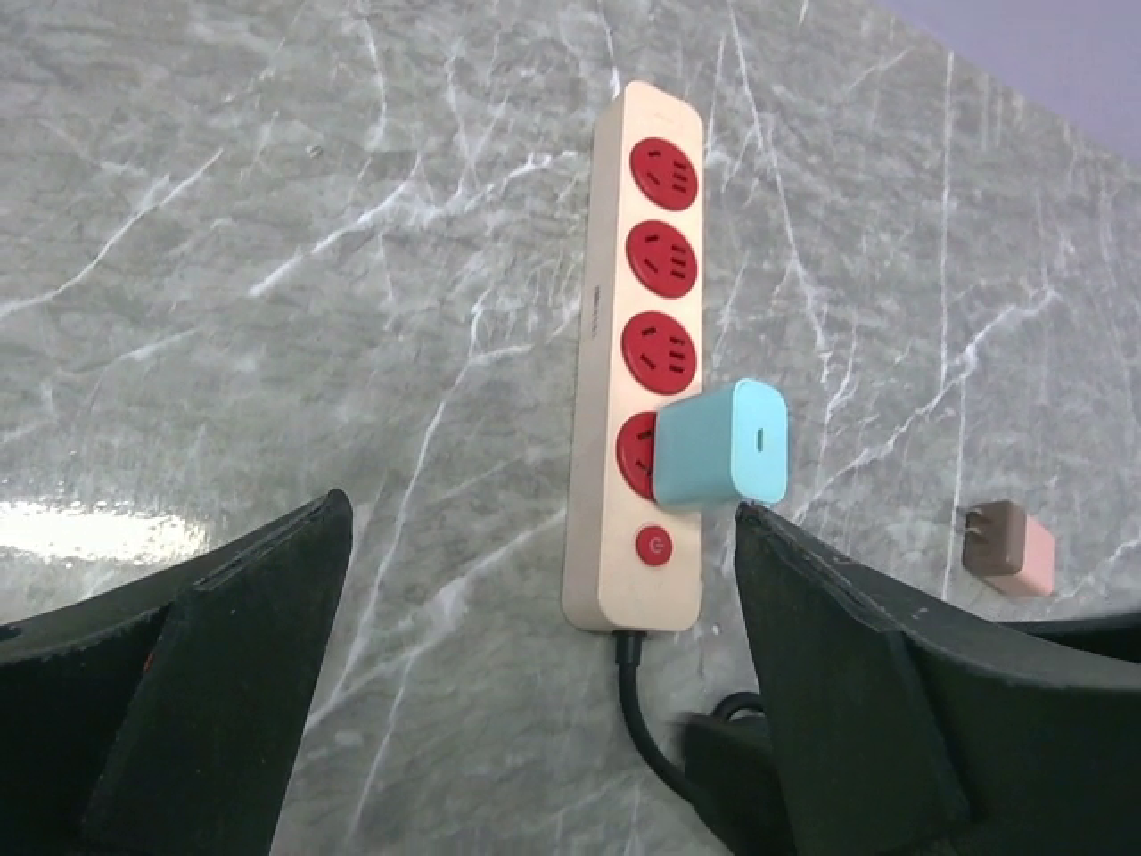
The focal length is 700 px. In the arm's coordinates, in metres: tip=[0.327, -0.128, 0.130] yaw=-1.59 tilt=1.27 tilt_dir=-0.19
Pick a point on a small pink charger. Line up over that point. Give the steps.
Small pink charger: at (1006, 548)
Going straight down, the gripper lands at: (393, 578)
Offset right in the image ≈ 0.324 m
Offset up in the image ≈ 0.037 m
Image right, in the arm's axes = (cos(yaw), sin(yaw)) = (cos(-1.59), sin(-1.59)) = (-0.019, -1.000)
Image up, in the arm's axes = (-sin(yaw), cos(yaw)) = (1.000, -0.019)
Move = offset right * image right + offset up * image up = 0.324 * (-0.019, -1.000) + 0.037 * (1.000, -0.019) = (0.031, -0.325) m
Target = tip + move = (0.327, -0.128) + (0.031, -0.325) = (0.358, -0.453) m
Length of the move = sqrt(0.031^2 + (-0.325)^2) = 0.326 m
Lined up before moving (within 0.02 m)? 0.326 >= 0.02, so no
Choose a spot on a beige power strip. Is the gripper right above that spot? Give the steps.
Beige power strip: at (607, 323)
Going straight down, the gripper lands at: (393, 578)
Offset right in the image ≈ 0.071 m
Offset up in the image ≈ 0.106 m
Image right, in the arm's axes = (cos(yaw), sin(yaw)) = (cos(-1.59), sin(-1.59)) = (-0.019, -1.000)
Image up, in the arm's axes = (-sin(yaw), cos(yaw)) = (1.000, -0.019)
Move = offset right * image right + offset up * image up = 0.071 * (-0.019, -1.000) + 0.106 * (1.000, -0.019) = (0.105, -0.073) m
Target = tip + move = (0.327, -0.128) + (0.105, -0.073) = (0.432, -0.201) m
Length of the move = sqrt(0.105^2 + (-0.073)^2) = 0.128 m
Lined up (within 0.02 m)? 0.128 >= 0.02, so no
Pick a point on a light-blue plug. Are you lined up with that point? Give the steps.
Light-blue plug: at (719, 444)
Going straight down, the gripper lands at: (393, 578)
Offset right in the image ≈ 0.089 m
Offset up in the image ≈ 0.044 m
Image right, in the arm's axes = (cos(yaw), sin(yaw)) = (cos(-1.59), sin(-1.59)) = (-0.019, -1.000)
Image up, in the arm's axes = (-sin(yaw), cos(yaw)) = (1.000, -0.019)
Move = offset right * image right + offset up * image up = 0.089 * (-0.019, -1.000) + 0.044 * (1.000, -0.019) = (0.042, -0.090) m
Target = tip + move = (0.327, -0.128) + (0.042, -0.090) = (0.369, -0.218) m
Length of the move = sqrt(0.042^2 + (-0.090)^2) = 0.099 m
Lined up (within 0.02 m)? 0.099 >= 0.02, so no
